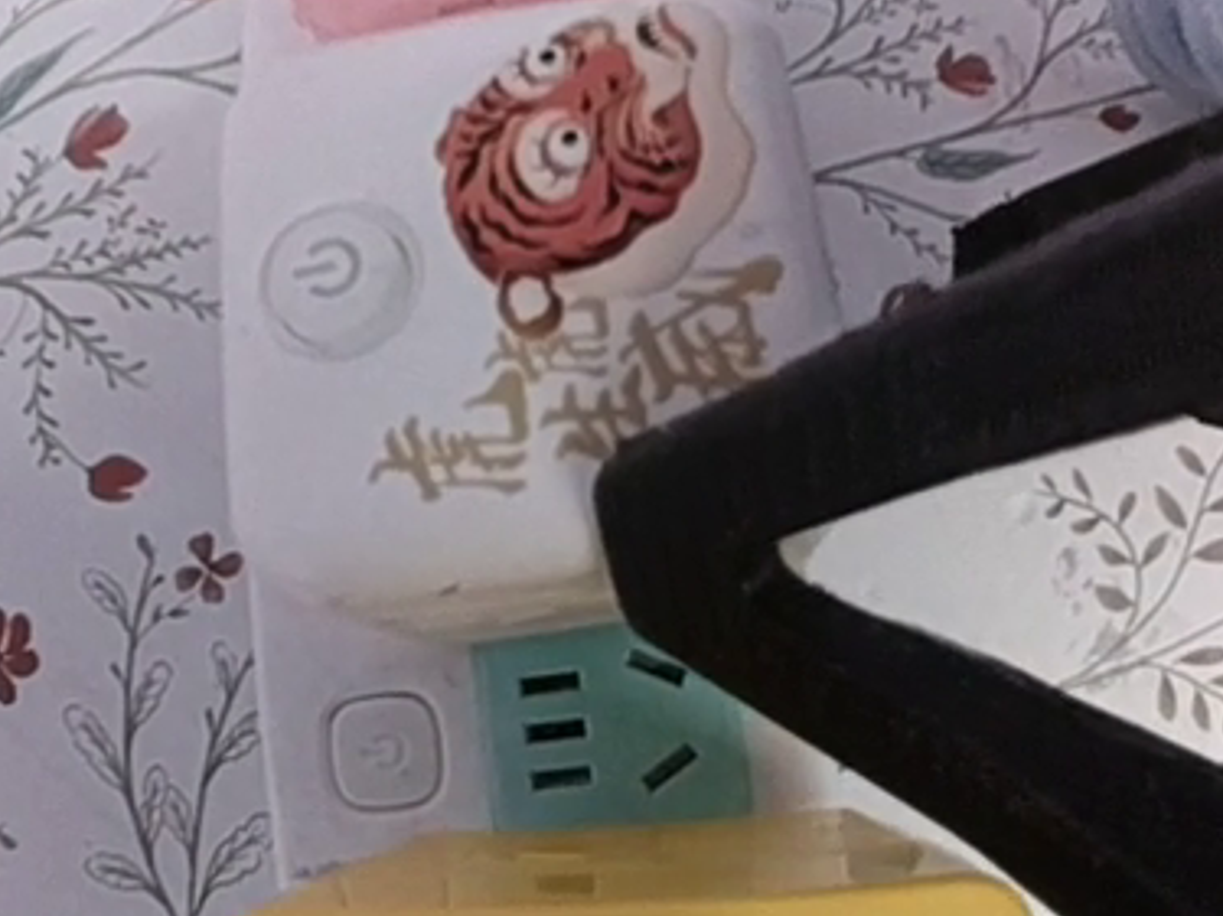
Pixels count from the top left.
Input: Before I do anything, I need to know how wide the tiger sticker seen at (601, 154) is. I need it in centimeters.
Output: Approximately 2.8 cm
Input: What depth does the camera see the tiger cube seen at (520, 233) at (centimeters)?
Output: Approximately 9.4 cm
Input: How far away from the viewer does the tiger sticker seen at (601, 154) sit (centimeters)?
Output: Approximately 9.5 cm
